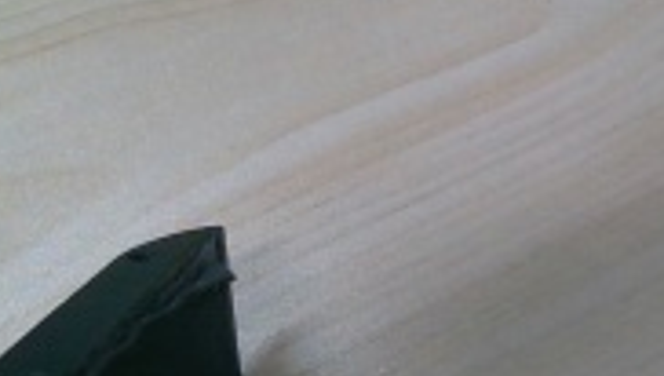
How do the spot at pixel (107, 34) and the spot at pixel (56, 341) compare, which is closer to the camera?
It's the spot at pixel (56, 341).
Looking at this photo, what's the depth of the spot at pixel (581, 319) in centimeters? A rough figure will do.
Roughly 11 centimeters.
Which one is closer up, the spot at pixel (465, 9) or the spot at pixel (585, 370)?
The spot at pixel (585, 370) is closer.
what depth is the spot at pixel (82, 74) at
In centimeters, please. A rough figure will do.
14 centimeters or so.
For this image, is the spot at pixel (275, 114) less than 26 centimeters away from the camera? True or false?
true
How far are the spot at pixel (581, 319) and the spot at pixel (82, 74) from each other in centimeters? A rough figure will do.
I get 9 centimeters.
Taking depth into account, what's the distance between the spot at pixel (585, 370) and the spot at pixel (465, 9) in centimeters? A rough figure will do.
Around 7 centimeters, point to point.
